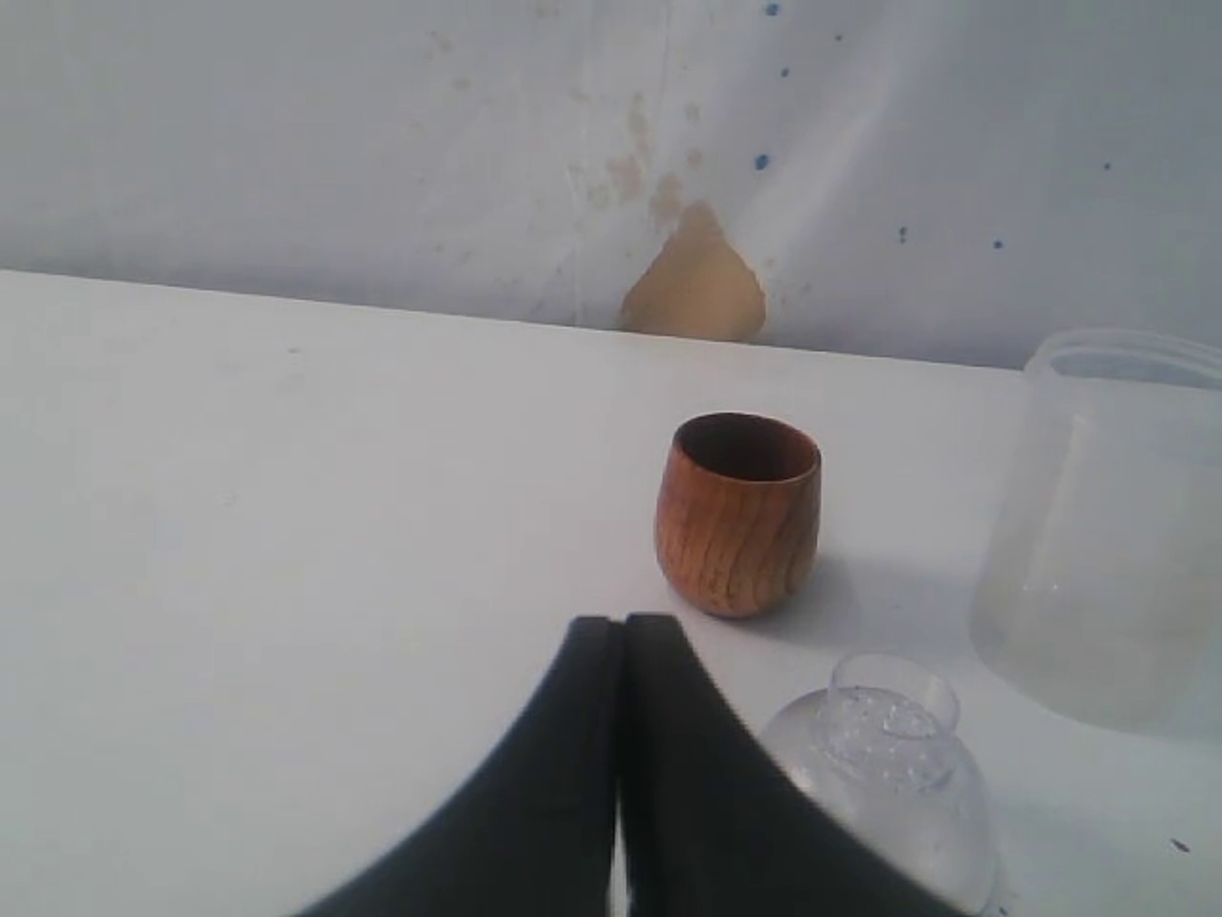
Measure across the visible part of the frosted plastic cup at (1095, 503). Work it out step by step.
Actual span ≈ 16.1 cm
Edges: (1095, 331), (1095, 725)
Span in pixels = 725 - 331 = 394 px
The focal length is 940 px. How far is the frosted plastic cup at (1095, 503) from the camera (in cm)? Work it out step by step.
Distance from the camera = focal length * actual span / span in pixels = 940 * 16.1 / 394 = 38.4 cm
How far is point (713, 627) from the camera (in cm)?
42.4
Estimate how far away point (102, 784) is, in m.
0.330
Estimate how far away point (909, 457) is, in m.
0.595
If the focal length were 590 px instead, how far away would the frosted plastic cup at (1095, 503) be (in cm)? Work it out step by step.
Distance from the camera = focal length * actual span / span in pixels = 590 * 16.1 / 394 = 24.1 cm
